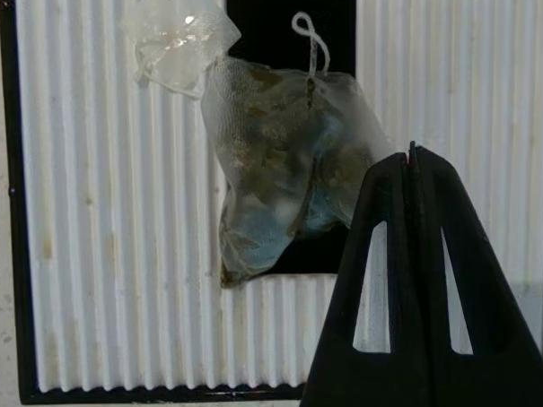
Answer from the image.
Depth of the point at (384,30) from the viewer? [centimetres]
26.8
Along the viewing direction, how far away is the point at (517,16)? [centimetres]
25.8
Let me know the depth of the point at (0,168). [centimetres]
30.7
what depth is the point at (0,268) at
[centimetres]
31.1
